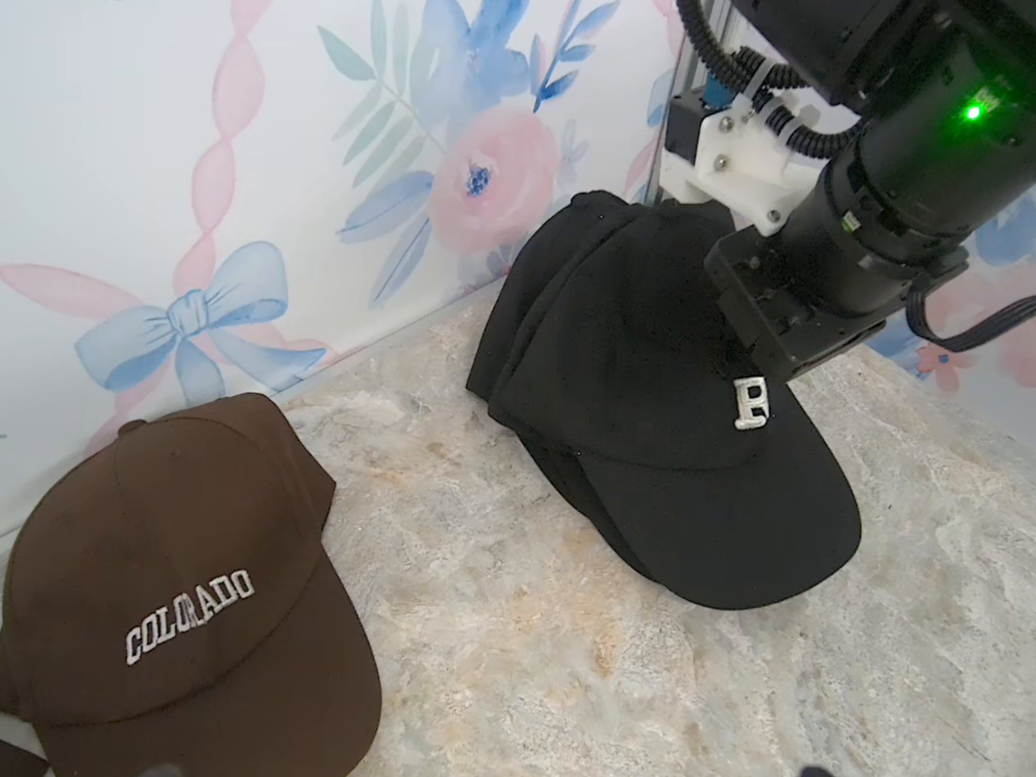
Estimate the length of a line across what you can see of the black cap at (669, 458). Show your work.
Physical size ≈ 27.9 cm
Opposite edges: (560, 213), (735, 607)
Size in pixels = √((735 - 560)² + (607 - 213)²) = 431 px
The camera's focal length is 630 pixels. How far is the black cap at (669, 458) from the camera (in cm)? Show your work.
Depth = focal length × physical size / size in pixels = 630 × 27.9 / 431 = 40.8 cm
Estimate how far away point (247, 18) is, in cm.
34.9
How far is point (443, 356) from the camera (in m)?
0.520
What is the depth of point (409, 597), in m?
0.393
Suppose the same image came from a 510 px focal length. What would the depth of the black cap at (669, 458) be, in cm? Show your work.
Depth = focal length × physical size / size in pixels = 510 × 27.9 / 431 = 33.0 cm
